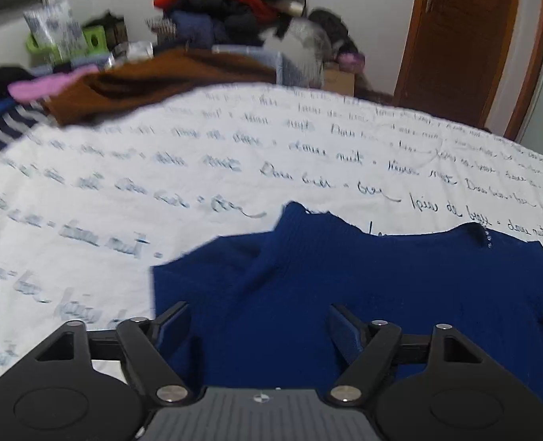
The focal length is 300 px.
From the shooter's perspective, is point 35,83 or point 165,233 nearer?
point 165,233

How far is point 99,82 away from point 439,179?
0.534 metres

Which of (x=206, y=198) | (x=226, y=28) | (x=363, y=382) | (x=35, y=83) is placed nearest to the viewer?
(x=363, y=382)

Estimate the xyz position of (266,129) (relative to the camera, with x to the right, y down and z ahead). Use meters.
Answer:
(-0.006, -0.118, 0.370)

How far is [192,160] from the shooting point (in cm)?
30.6

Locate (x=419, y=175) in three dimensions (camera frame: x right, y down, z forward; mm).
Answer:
(181, -58, 328)

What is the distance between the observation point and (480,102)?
182.3cm

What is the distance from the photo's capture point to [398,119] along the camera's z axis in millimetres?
452

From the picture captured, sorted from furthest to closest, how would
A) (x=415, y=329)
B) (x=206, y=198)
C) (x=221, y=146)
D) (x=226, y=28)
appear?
1. (x=226, y=28)
2. (x=221, y=146)
3. (x=206, y=198)
4. (x=415, y=329)

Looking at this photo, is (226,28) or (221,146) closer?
(221,146)

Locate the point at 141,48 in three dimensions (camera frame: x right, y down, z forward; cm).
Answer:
(-34.9, -47.8, 65.3)

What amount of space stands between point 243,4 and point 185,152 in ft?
4.561

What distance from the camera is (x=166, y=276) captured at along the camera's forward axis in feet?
0.603

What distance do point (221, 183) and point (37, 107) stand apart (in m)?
0.544

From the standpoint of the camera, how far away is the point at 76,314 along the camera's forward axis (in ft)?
0.552

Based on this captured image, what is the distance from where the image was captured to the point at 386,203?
281mm

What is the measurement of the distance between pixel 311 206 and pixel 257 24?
148.2 centimetres

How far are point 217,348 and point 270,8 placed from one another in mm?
1761

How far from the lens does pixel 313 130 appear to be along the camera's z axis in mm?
380

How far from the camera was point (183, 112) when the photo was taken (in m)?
0.396

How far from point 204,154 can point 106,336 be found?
0.260m

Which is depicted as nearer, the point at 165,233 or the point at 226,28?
the point at 165,233

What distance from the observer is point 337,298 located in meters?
0.185
